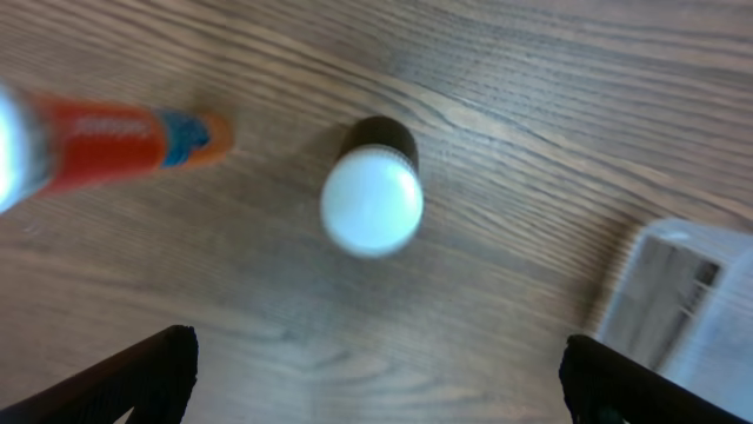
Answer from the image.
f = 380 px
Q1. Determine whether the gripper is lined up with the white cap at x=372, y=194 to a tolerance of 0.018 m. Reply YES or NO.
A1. NO

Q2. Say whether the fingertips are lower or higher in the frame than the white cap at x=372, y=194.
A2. lower

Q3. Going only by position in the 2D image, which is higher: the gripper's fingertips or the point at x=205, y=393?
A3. the gripper's fingertips

